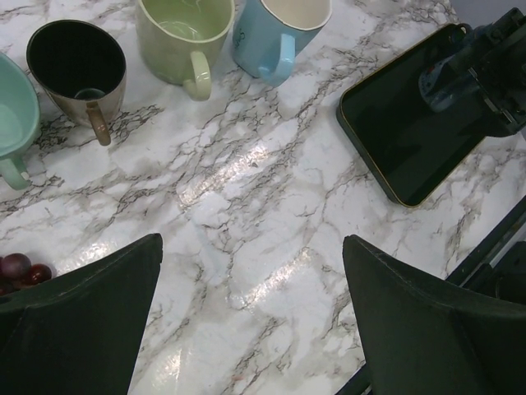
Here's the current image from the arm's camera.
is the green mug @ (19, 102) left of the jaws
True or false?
True
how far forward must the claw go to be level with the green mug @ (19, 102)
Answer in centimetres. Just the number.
16.2
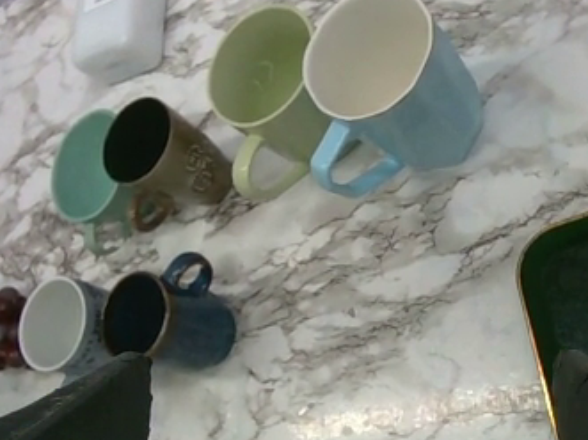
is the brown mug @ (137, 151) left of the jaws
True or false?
True
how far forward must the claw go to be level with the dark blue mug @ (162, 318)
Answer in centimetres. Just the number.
21.5
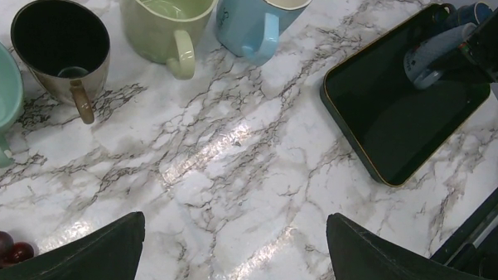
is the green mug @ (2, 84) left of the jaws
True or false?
True
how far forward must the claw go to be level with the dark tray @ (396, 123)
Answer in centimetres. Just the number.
28.5
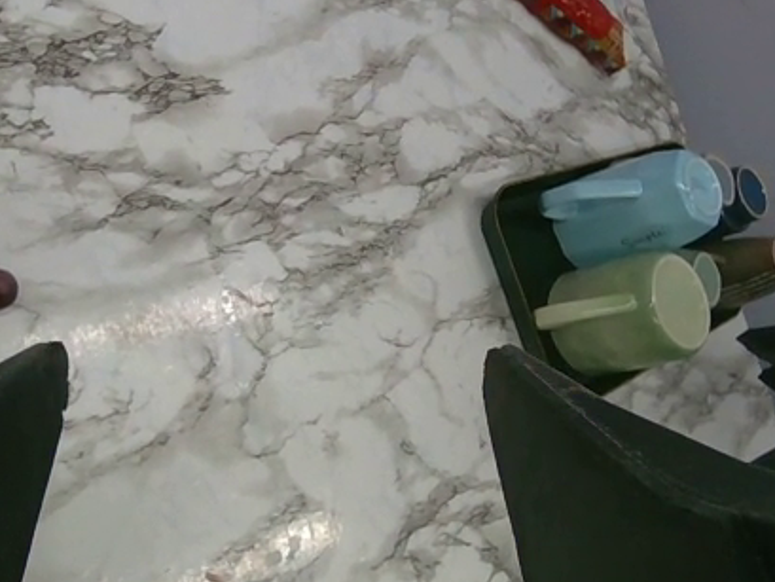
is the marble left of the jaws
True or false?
True
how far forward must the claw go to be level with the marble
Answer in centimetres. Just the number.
33.8
